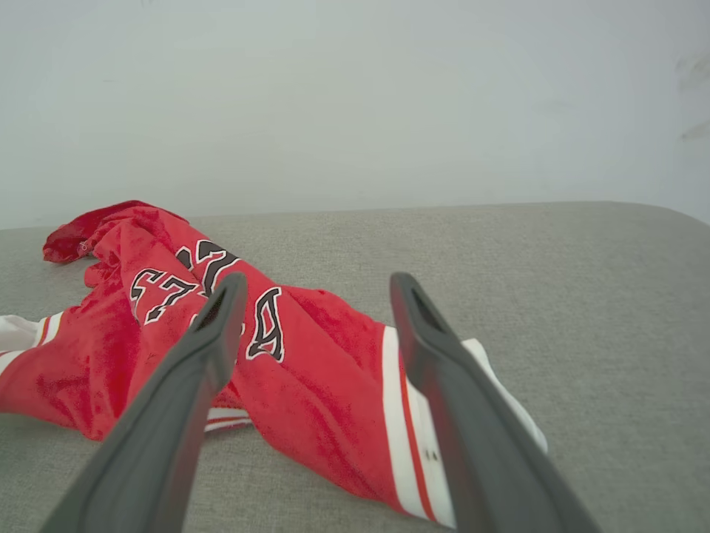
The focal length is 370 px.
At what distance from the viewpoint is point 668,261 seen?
0.333m

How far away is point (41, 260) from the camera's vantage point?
373mm

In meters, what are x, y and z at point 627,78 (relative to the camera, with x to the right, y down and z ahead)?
(0.361, -0.250, 0.502)

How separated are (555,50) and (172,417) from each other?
0.595 metres

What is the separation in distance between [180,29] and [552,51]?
0.493 meters

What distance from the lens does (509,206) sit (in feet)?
1.423

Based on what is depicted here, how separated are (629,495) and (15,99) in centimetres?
84.3

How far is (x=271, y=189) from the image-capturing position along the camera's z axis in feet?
1.944

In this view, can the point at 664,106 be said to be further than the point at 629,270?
Yes

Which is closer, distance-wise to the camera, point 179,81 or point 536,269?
point 536,269

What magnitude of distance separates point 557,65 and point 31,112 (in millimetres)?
793

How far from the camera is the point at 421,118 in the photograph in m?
0.530

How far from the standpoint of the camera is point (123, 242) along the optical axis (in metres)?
0.309

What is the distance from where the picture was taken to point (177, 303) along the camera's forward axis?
0.808 feet

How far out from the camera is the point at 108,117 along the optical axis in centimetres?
52.4

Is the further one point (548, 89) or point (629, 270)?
point (548, 89)

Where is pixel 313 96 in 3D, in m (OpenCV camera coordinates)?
(-0.059, -0.243, 0.509)

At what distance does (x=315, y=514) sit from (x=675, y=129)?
2.225 ft

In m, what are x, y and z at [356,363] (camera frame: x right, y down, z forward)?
(0.000, 0.058, 0.219)

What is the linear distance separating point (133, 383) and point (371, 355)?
14.9cm

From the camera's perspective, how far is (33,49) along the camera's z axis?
46.6 cm

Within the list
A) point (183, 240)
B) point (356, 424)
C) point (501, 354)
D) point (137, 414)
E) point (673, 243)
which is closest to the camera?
point (137, 414)

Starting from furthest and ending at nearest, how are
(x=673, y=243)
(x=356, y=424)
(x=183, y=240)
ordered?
(x=673, y=243), (x=183, y=240), (x=356, y=424)
